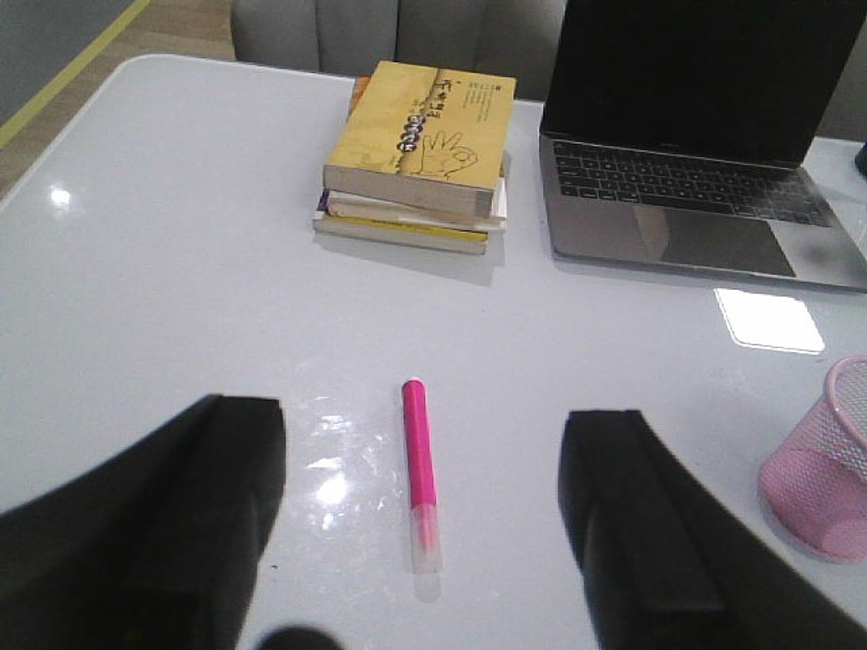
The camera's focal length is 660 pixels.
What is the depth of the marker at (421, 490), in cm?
42.9
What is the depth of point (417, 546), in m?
0.385
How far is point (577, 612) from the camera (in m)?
0.372
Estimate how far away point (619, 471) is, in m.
0.091
